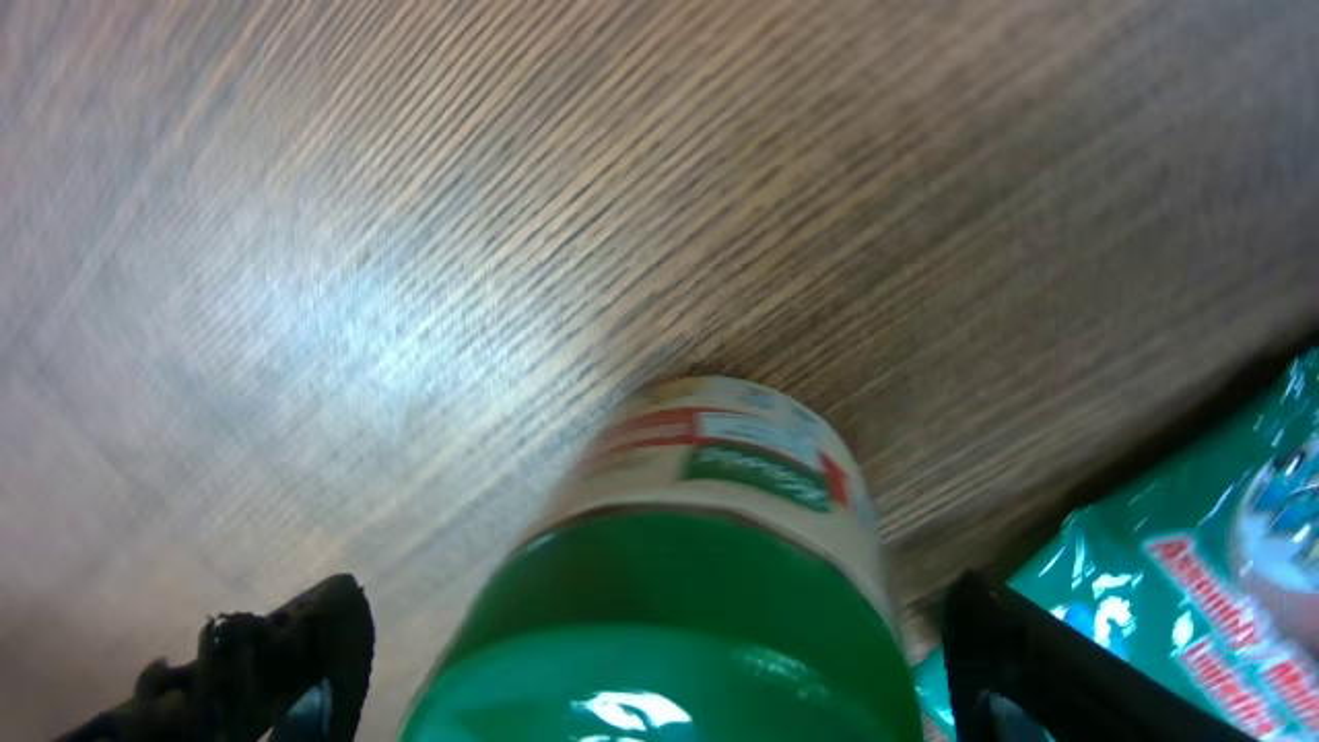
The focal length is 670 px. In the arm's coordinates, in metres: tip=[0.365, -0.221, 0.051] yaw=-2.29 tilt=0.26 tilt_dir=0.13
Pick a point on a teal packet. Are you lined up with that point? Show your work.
Teal packet: at (1175, 569)
Going straight down, the gripper lands at: (710, 447)
Offset right in the image ≈ 0.093 m
Offset up in the image ≈ -0.013 m
Image right, in the arm's axes = (cos(yaw), sin(yaw)) = (cos(-2.29), sin(-2.29)) = (-0.659, -0.752)
Image up, in the arm's axes = (-sin(yaw), cos(yaw)) = (0.752, -0.659)
Move = offset right × image right + offset up × image up = 0.093 × (-0.659, -0.752) + (-0.013) × (0.752, -0.659) = (-0.071, -0.061) m
New position = tip + move = (0.365, -0.221) + (-0.071, -0.061) = (0.294, -0.282) m
Length of the move = √((-0.071)² + (-0.061)²) = 0.094 m
Lined up (within 0.02 m)? 0.094 ≥ 0.02, so no
